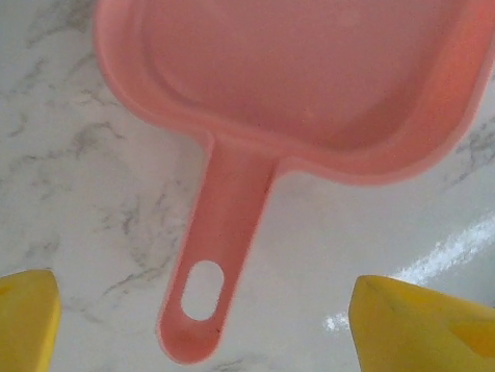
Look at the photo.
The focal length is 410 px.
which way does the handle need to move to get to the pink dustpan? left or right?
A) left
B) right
B
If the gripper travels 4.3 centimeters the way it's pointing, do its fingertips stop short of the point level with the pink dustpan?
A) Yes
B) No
A
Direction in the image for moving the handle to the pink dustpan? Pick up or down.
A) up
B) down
A
